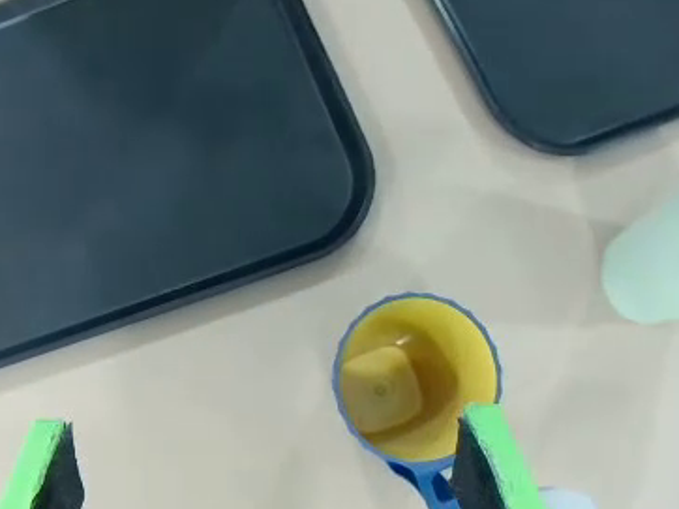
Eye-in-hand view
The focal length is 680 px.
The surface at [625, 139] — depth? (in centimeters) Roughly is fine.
48 centimeters
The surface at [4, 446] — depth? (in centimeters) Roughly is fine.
38 centimeters
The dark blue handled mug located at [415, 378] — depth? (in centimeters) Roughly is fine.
40 centimeters
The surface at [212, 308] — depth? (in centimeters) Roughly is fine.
42 centimeters
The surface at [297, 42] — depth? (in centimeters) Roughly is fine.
46 centimeters
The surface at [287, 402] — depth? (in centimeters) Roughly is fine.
41 centimeters
